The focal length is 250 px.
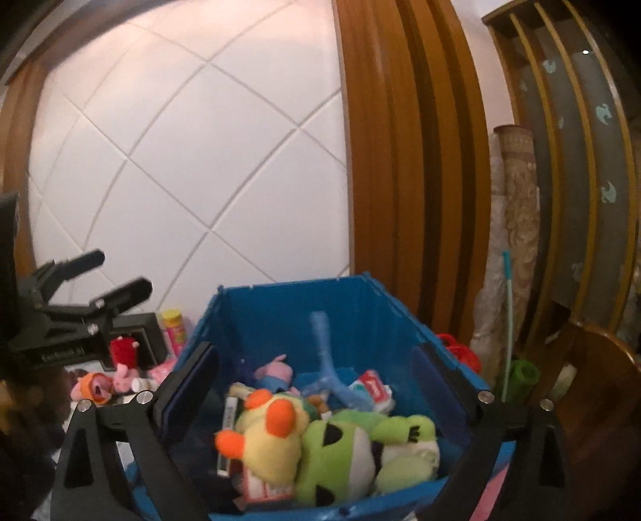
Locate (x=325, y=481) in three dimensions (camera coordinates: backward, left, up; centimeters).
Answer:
(-20.3, -1.1, -23.2)

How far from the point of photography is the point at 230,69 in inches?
22.19

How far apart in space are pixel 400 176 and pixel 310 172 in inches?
10.61

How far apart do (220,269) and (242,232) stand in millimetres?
141

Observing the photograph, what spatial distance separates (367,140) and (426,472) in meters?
0.712

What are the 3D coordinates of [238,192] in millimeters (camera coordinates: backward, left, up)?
(-700, 235, 245)

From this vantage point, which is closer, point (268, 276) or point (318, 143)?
point (318, 143)

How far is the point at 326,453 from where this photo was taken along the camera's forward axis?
0.750 feet

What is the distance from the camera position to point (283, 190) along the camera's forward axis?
0.717 meters

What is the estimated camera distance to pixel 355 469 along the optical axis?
211 millimetres

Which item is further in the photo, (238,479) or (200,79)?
(200,79)

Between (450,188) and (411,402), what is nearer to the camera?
(411,402)

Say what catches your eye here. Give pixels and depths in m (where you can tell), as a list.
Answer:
- yellow bottle (174, 325): 0.676 m
- green roll (525, 372)
- green frog plush (360, 452): 0.228 m
- orange-faced doll (93, 388)
- little pink pig (122, 378): 0.539 m
- blue paddle-shaped toy (331, 372)

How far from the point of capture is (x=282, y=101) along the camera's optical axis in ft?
2.065

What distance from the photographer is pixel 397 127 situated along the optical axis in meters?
0.555

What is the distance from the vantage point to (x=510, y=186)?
67.2cm

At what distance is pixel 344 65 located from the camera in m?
0.519

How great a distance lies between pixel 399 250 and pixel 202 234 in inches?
23.48
